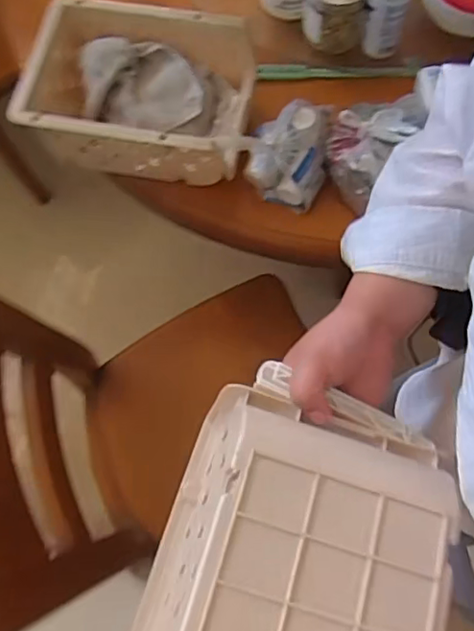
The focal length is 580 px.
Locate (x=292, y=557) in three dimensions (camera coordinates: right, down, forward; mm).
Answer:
(33, 145, 344)

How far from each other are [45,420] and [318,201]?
519 millimetres

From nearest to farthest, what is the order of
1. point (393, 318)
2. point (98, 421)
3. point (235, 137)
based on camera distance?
point (393, 318)
point (235, 137)
point (98, 421)

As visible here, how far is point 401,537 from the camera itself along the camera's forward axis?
1.180ft

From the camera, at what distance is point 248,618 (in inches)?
12.93

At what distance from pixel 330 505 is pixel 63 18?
685 millimetres

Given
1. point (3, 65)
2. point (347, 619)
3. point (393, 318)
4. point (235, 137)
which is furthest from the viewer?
point (3, 65)

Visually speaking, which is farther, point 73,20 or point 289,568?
point 73,20

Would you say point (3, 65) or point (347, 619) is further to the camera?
point (3, 65)

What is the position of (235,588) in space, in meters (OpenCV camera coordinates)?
(-0.001, 0.158, 0.334)

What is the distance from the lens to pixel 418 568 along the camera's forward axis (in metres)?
0.353

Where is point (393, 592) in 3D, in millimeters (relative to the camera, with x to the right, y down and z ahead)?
(95, 168, 346)

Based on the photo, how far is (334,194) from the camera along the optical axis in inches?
30.45

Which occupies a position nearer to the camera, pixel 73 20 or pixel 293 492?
pixel 293 492

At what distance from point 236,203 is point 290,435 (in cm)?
45.4

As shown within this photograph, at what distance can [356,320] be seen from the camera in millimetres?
444

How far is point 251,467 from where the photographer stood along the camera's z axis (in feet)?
1.188

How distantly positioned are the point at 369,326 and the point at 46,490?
0.554 m

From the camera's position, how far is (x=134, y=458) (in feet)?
3.315

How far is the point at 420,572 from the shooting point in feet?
1.157

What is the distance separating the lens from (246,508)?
0.352m

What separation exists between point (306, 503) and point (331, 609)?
0.200 ft

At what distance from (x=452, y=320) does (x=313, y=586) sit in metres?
0.250
